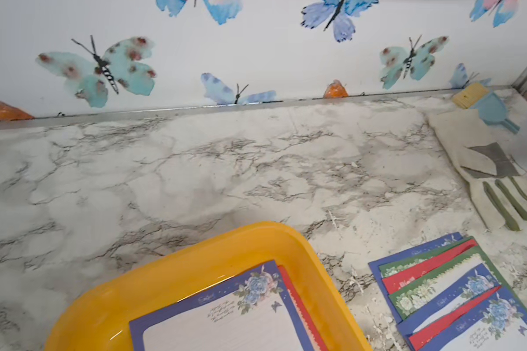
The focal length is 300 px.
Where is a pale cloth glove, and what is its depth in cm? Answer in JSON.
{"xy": [507, 203], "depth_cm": 50.3}
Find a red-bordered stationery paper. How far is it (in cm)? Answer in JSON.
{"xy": [290, 286], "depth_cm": 35.5}
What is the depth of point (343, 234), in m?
0.43
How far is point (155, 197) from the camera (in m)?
0.41
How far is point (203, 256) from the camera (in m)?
0.32
